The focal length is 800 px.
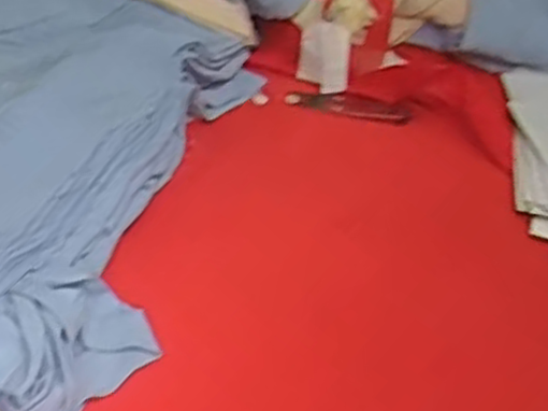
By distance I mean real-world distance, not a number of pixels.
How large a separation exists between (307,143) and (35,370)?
1.074 feet

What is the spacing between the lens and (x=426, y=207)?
632 mm

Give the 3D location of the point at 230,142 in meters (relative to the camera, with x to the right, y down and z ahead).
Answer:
(-0.036, -0.051, 0.657)

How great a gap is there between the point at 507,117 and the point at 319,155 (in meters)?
0.159

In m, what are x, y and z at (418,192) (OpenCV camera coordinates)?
(0.112, -0.010, 0.641)

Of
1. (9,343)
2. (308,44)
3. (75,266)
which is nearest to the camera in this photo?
(9,343)

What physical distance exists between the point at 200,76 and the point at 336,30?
0.137 metres

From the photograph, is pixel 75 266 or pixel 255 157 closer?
pixel 75 266

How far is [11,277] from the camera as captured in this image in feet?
1.491

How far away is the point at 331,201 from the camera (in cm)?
64.1

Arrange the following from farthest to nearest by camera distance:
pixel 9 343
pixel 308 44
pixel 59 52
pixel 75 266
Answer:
pixel 308 44
pixel 59 52
pixel 75 266
pixel 9 343

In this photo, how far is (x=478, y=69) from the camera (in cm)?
74.9

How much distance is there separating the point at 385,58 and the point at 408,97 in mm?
95

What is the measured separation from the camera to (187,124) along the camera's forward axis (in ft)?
2.110

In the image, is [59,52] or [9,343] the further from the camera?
[59,52]

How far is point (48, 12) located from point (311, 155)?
0.239 metres

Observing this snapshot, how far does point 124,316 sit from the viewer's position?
1.577 feet

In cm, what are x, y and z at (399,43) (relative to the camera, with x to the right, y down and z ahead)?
(11.6, -15.0, 78.0)

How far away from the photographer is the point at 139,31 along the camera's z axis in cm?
62.5

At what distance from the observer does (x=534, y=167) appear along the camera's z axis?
25.69 inches

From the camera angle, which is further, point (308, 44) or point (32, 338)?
point (308, 44)

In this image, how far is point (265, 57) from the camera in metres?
0.726

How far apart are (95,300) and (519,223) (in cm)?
31.8
